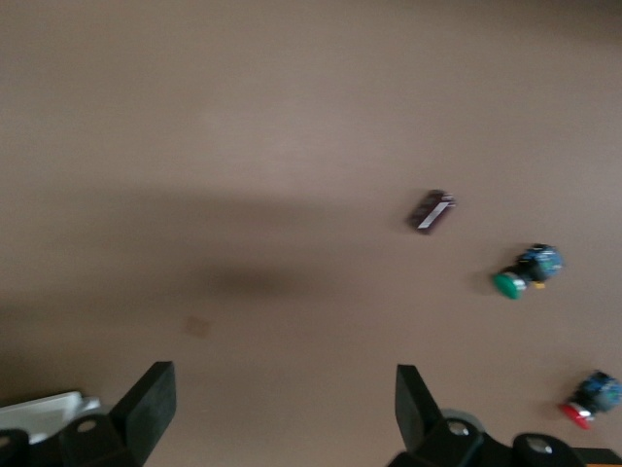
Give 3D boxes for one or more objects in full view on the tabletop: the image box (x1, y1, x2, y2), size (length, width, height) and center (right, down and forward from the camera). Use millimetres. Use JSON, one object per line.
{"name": "bottle with green cap", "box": [493, 243, 564, 300], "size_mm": [86, 44, 28], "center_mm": [276, 48, 479]}

